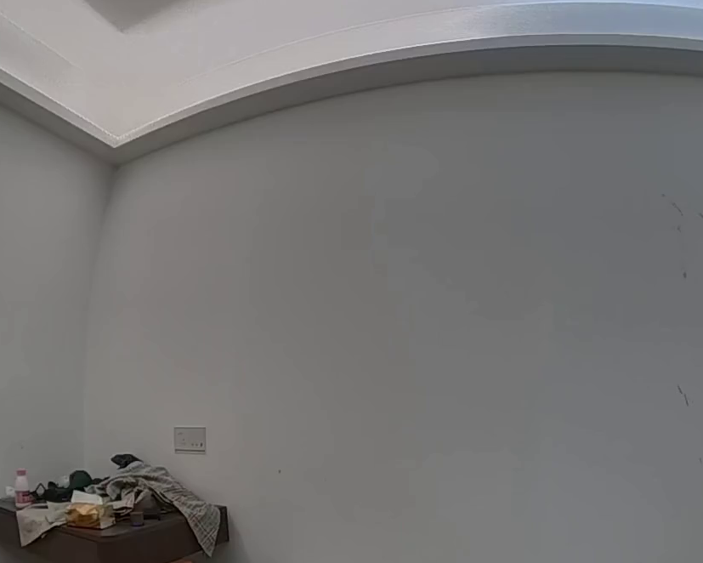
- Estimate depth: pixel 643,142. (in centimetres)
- Around 145.4 cm.
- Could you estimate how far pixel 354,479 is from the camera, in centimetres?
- I'd say 154.0 cm.
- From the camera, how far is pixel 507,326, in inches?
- That's 57.6 in.
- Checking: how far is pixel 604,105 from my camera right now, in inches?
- Estimated at 61.2 in.
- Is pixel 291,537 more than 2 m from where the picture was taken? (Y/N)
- N
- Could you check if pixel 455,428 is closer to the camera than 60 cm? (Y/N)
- N
